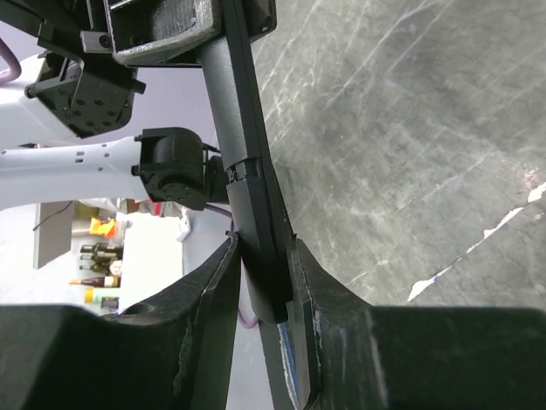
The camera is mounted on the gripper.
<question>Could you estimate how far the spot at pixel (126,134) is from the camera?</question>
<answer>69.6 cm</answer>
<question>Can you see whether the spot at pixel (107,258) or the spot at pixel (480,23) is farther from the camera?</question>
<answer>the spot at pixel (107,258)</answer>
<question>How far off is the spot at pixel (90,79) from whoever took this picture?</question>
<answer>26.0 cm</answer>
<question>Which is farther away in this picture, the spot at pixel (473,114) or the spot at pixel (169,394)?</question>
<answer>the spot at pixel (473,114)</answer>
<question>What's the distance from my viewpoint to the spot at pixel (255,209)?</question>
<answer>13.2 cm</answer>
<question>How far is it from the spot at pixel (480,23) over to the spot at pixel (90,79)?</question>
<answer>26.4 cm</answer>
